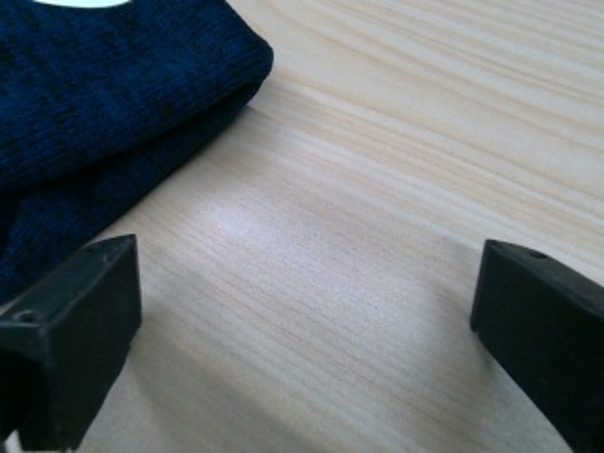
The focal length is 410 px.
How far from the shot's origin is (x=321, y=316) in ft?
0.344

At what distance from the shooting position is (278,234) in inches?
4.50

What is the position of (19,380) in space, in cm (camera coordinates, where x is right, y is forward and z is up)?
(-3.9, 5.3, -2.1)

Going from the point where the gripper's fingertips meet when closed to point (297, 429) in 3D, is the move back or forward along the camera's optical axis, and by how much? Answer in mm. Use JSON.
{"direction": "back", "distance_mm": 21}

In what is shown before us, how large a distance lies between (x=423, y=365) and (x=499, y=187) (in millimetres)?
60

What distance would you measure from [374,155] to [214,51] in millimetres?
57

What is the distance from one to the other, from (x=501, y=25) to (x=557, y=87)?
0.035 m

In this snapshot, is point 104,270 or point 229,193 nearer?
point 104,270

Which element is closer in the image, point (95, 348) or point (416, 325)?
point (95, 348)

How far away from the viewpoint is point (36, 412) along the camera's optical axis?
0.053m

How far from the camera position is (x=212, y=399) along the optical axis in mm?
93

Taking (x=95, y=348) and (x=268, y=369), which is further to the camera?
(x=268, y=369)

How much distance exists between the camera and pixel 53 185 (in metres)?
0.101

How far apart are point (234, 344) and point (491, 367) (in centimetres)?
6.2

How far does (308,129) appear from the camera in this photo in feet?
0.437

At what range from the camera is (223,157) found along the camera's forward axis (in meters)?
0.125

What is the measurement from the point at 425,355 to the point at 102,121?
9.8 cm

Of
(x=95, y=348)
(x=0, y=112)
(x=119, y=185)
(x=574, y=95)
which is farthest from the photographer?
(x=574, y=95)

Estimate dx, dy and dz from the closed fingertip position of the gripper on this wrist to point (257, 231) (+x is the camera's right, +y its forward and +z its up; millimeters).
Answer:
(-11, 2, 5)

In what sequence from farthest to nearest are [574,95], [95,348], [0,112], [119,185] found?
[574,95] > [119,185] > [0,112] > [95,348]

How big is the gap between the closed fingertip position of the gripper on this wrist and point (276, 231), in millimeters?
8

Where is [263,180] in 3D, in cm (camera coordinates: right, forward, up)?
(-1.2, 12.2, 1.4)

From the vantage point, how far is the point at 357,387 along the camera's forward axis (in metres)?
0.097

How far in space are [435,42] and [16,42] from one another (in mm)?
138

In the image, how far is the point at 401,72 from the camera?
0.149 metres

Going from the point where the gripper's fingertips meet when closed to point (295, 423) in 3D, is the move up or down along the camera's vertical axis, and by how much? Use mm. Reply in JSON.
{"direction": "down", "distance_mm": 38}

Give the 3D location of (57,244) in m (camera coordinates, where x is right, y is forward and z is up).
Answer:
(-0.061, 0.097, -0.004)
